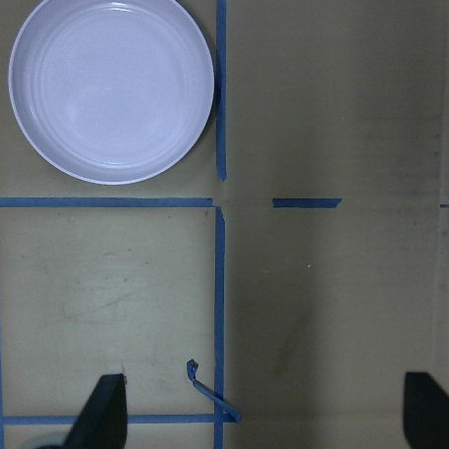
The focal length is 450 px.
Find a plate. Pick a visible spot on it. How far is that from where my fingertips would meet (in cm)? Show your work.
Where the fingertips would meet: pixel (266, 378), depth ~ 16.0 cm
Plate: pixel (112, 68), depth ~ 46.5 cm
Forward = object depth - fingertip depth = 46.5 - 16.0 = 30.5 cm
Right of the fingertips ~ -13.5 cm
Down from the fingertips ~ -20.6 cm
Total distance = sqrt(forward**2 + right**2 + down**2) = sqrt(30.5**2 + (-13.5)**2 + (-20.6)**2) = 39.2 cm
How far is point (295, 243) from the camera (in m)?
0.493
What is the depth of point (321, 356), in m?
0.506
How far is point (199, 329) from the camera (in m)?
0.498
